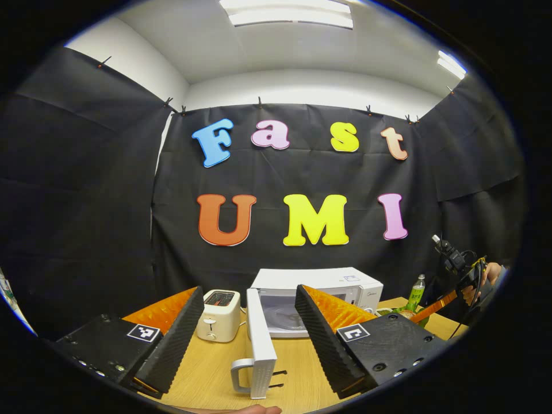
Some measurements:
depth of the point at (240,330) (millimeters)	513
viewer distance to the point at (197,202) (millimeters)	924
the point at (386,228) camera distance (millimeters)	875
3D distance between the point at (210,219) and the point at (283,190) (millimeters)	422
lens-to-point at (283,190) distance (millimeters)	955
depth to the point at (210,219) (millimeters)	903
estimated depth of the point at (118,115) (millimeters)	576
lens-to-point at (313,186) distance (millimeters)	959
